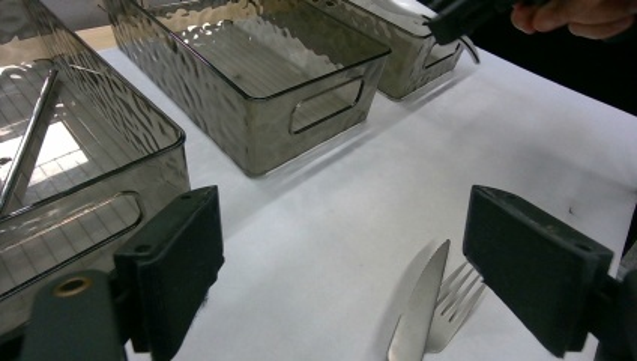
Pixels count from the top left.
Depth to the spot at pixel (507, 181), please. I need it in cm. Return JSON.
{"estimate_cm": 31.2}
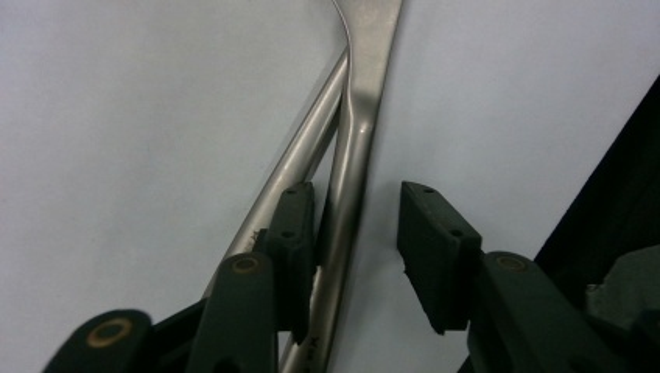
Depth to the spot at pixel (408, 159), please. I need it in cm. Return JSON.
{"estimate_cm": 11.0}
